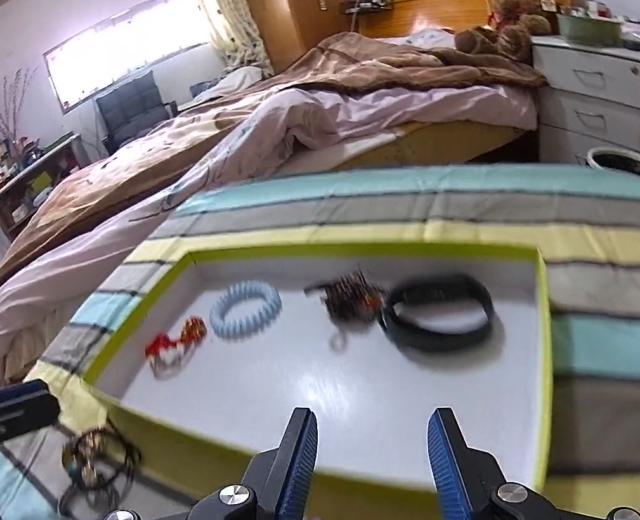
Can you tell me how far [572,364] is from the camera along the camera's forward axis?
0.166m

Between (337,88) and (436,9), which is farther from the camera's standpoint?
(436,9)

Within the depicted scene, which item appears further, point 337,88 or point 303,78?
point 303,78

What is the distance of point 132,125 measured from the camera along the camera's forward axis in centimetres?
239.0

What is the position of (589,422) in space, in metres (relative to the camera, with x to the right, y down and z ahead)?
(0.125, 0.072, 0.138)

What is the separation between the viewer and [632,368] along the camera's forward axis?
150mm

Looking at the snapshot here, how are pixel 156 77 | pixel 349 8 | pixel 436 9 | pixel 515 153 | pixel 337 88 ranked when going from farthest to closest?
pixel 156 77 → pixel 349 8 → pixel 436 9 → pixel 515 153 → pixel 337 88

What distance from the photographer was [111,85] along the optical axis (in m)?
2.396

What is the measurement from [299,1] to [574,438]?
8.456 feet

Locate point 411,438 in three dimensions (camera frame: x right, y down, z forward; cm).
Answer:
(4.2, 8.3, 16.6)

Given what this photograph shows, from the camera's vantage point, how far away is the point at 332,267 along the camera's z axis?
10.89 inches

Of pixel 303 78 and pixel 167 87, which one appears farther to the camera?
pixel 167 87

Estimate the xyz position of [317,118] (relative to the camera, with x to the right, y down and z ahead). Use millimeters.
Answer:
(-13, -337, 891)

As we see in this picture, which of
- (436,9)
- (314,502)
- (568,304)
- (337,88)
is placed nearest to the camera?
(314,502)

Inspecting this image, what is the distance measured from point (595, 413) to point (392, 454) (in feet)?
0.335

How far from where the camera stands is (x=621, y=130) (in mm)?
851

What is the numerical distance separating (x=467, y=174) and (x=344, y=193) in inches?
4.98

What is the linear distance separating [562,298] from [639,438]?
10.4 centimetres

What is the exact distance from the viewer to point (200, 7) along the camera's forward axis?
2398mm

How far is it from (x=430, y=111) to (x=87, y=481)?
1032 millimetres

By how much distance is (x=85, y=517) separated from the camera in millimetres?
173

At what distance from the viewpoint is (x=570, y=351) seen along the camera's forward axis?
0.573 ft

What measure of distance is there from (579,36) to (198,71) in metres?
2.590
